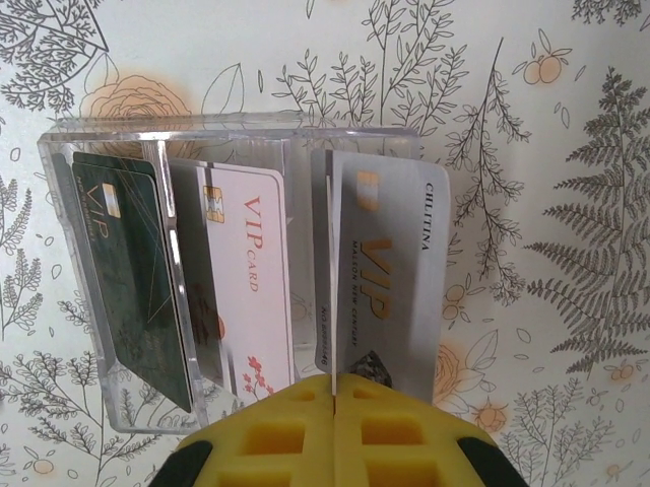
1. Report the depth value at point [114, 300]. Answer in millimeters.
It's roughly 151 mm from the lens.
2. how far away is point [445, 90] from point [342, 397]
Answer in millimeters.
I'd say 131 mm.
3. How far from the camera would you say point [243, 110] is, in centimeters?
It's 15.2 cm away.
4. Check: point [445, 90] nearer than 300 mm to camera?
yes
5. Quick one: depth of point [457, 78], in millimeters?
It's roughly 159 mm from the lens.
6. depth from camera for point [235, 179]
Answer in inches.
4.5 in, roughly.
